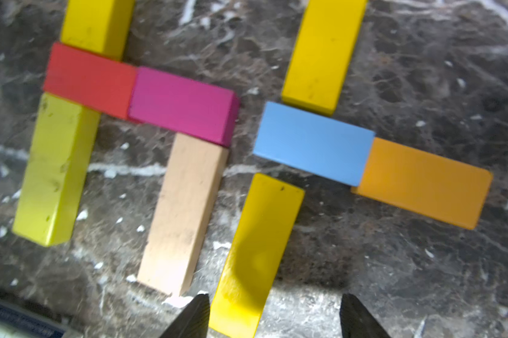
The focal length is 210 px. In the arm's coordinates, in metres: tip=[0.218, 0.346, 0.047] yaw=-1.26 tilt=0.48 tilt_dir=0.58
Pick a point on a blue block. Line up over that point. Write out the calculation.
Blue block: pixel (307, 141)
Where the gripper would land: (281, 270)
Gap right in the picture: about 0.015 m
Gap up in the picture: about 0.073 m
Picture right, in the arm's axes = (cos(yaw), sin(yaw)) = (cos(-1.26), sin(-1.26)) = (0.306, -0.952)
Picture up, in the arm's axes = (-sin(yaw), cos(yaw)) = (0.952, 0.306)
Move = gap right * picture right + gap up * picture up = 0.015 * (0.306, -0.952) + 0.073 * (0.952, 0.306) = (0.074, 0.008) m
New position = tip + move = (0.218, 0.346) + (0.074, 0.008) = (0.292, 0.354) m
Length of the move = sqrt(0.074^2 + 0.008^2) = 0.074 m
Lined up before the move (within 0.02 m)? 0.074 >= 0.02, so no
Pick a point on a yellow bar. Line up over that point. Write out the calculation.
Yellow bar: pixel (274, 199)
Where the gripper would land: (281, 270)
Gap right in the picture: about -0.003 m
Gap up in the picture: about 0.043 m
Picture right, in the arm's axes = (cos(yaw), sin(yaw)) = (cos(-1.26), sin(-1.26)) = (0.306, -0.952)
Picture up, in the arm's axes = (-sin(yaw), cos(yaw)) = (0.952, 0.306)
Move = gap right * picture right + gap up * picture up = -0.003 * (0.306, -0.952) + 0.043 * (0.952, 0.306) = (0.040, 0.016) m
New position = tip + move = (0.218, 0.346) + (0.040, 0.016) = (0.258, 0.362) m
Length of the move = sqrt(0.040^2 + 0.016^2) = 0.043 m
Lined up before the move (within 0.02 m)? 0.043 >= 0.02, so no
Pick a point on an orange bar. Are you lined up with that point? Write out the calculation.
Orange bar: pixel (433, 185)
Where the gripper would land: (281, 270)
Gap right in the picture: about 0.078 m
Gap up in the picture: about 0.051 m
Picture right, in the arm's axes = (cos(yaw), sin(yaw)) = (cos(-1.26), sin(-1.26)) = (0.306, -0.952)
Picture up, in the arm's axes = (-sin(yaw), cos(yaw)) = (0.952, 0.306)
Move = gap right * picture right + gap up * picture up = 0.078 * (0.306, -0.952) + 0.051 * (0.952, 0.306) = (0.072, -0.059) m
New position = tip + move = (0.218, 0.346) + (0.072, -0.059) = (0.290, 0.287) m
Length of the move = sqrt(0.072^2 + (-0.059)^2) = 0.093 m
Lined up (within 0.02 m)? 0.093 >= 0.02, so no
